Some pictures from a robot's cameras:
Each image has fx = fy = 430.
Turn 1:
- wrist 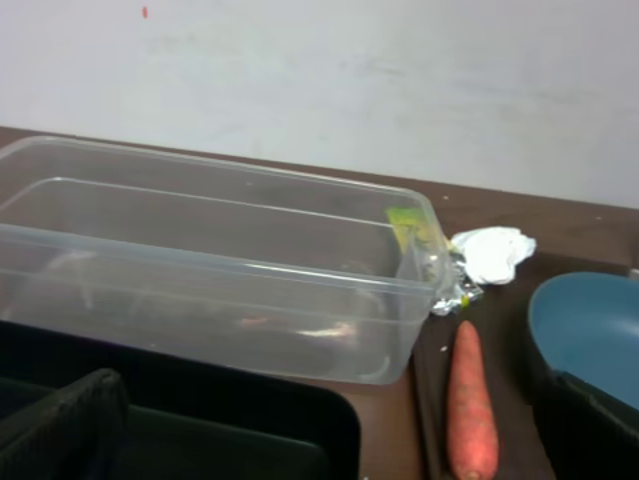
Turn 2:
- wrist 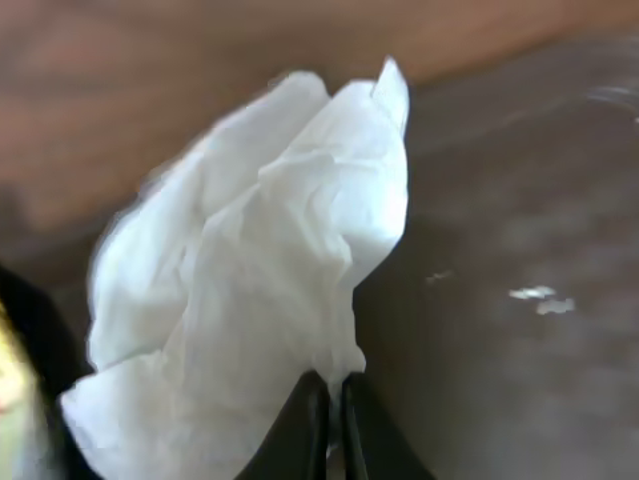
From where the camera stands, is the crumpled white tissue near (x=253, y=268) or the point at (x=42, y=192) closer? The crumpled white tissue near (x=253, y=268).
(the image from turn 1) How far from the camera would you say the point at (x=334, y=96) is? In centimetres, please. 56.2cm.
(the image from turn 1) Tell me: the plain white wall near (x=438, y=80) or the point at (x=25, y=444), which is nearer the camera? The point at (x=25, y=444).
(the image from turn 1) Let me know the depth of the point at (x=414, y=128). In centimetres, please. 58.3cm.
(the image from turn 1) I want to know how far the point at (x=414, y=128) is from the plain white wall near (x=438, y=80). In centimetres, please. 6.7cm.
